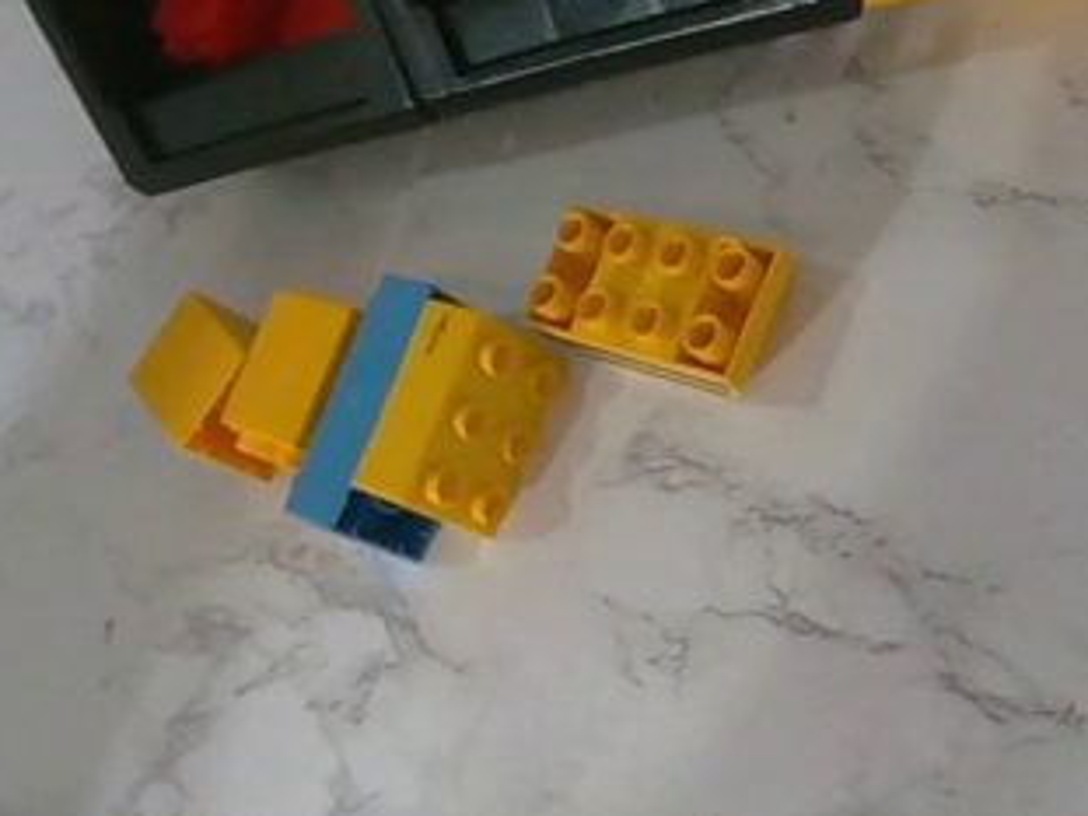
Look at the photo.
Question: Imagine someone sliding the outer black bin at <131, 57> over to the long yellow brick at <659, 299>. Right or left, in the image?
Options: left | right
Answer: right

Question: in the photo, does the outer black bin at <131, 57> have to go down or up to get to the square yellow brick at <481, 418>?
Options: up | down
Answer: down

Question: To move the square yellow brick at <481, 418> onto the spot where the long yellow brick at <659, 299> is, which way and how far in camera left/right, up/down and forward/back?
Options: right by 42mm; down by 26mm; back by 12mm | right by 42mm; up by 26mm; back by 12mm | left by 42mm; up by 26mm; back by 12mm | left by 42mm; down by 26mm; back by 12mm
Answer: right by 42mm; up by 26mm; back by 12mm

Question: Is the long yellow brick at <659, 299> more than 20mm in width?
Options: Yes | No
Answer: Yes

